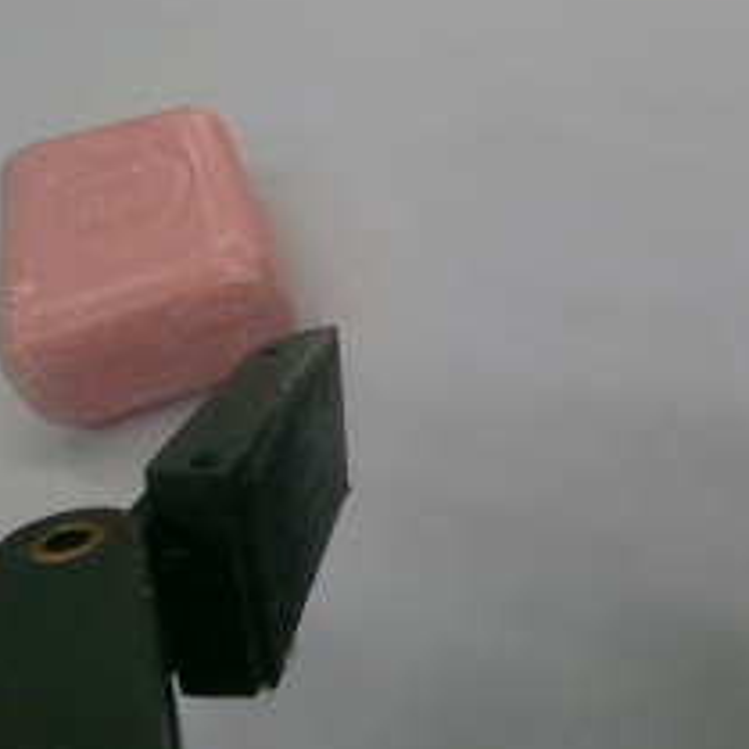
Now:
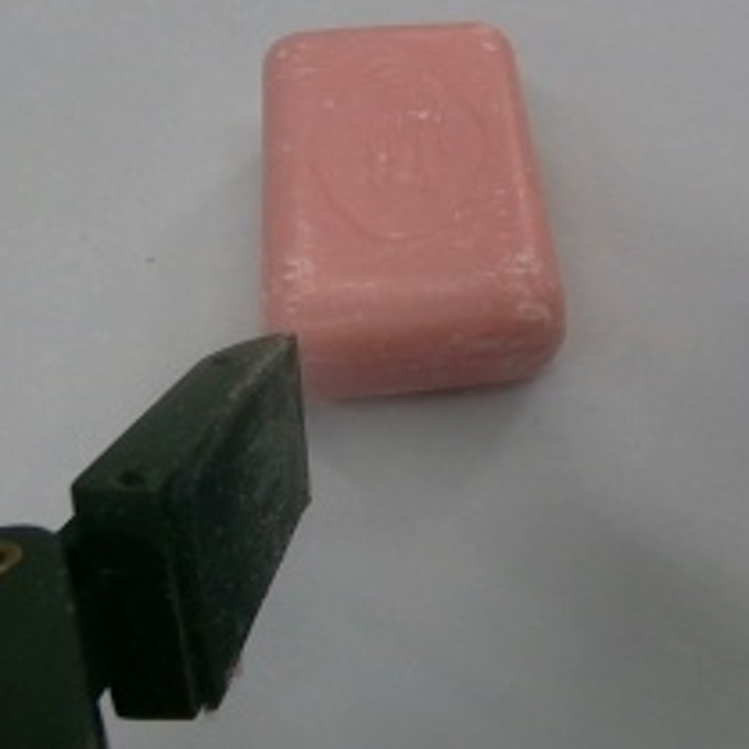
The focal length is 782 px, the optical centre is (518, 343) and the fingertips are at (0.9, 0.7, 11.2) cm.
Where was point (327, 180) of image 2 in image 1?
[51, 228]
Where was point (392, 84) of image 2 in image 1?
[108, 156]
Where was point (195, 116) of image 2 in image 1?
out of view
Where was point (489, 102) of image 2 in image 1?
[195, 147]
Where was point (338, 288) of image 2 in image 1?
[61, 296]
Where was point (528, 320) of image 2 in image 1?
[238, 282]
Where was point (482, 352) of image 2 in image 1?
[209, 326]
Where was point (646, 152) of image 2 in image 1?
[365, 188]
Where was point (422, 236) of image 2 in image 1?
[136, 244]
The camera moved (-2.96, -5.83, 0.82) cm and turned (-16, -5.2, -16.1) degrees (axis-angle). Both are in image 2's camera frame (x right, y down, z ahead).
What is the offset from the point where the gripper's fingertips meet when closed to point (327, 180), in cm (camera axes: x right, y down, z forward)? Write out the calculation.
Same point in image 1: (51, 228)
Lens distortion: small
Without the rotation = (51, 228) rotated by (16, 5.2, 16.1) degrees = (182, -125)
Disparity in y = -125 - 180 = -305 px
Pixels from centre = -125 - 343 = -468 px
Depth = (focal length * move down - pixels from centre * move ahead) / disparity = (782 * (-5.83) - (-468) * 0.82) / (-305) = (-4559.06 - (-383.76)) / (-305) = -4175.3 / (-305) = 13.7 cm
Right of the camera = (x - centre x) * depth / focal length = (327 - 518) * 13.7 / 782 = -3.3 cm
Down from the camera = (y - centre y) * depth / focal length = (180 - 343) * 13.7 / 782 = -2.9 cm
Offset = (right, down, depth) - fingertips = (-3.3, -2.9, 13.7) - (0.9, 0.7, 11.2) = (-4.2, -3.6, 2.5) cm
Between the fingers? no
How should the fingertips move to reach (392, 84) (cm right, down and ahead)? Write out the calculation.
Same point in image 1: (108, 156)
Lens distortion: small
Without the rotation = (108, 156) rotated by (16, 5.2, 16.1) degrees = (251, -195)
Disparity in y = -195 - 84 = -279 px
Pixels from centre = -195 - 343 = -538 px
Depth = (focal length * move down - pixels from centre * move ahead) / disparity = (782 * (-5.83) - (-538) * 0.82) / (-279) = (-4559.06 - (-441.16)) / (-279) = -4117.9 / (-279) = 14.8 cm
Right of the camera = (x - centre x) * depth / focal length = (392 - 518) * 14.8 / 782 = -2.4 cm
Down from the camera = (y - centre y) * depth / focal length = (84 - 343) * 14.8 / 782 = -4.9 cm
Offset = (right, down, depth) - fingertips = (-2.4, -4.9, 14.8) - (0.9, 0.7, 11.2) = (-3.3, -5.6, 3.6) cm
Between the fingers? no
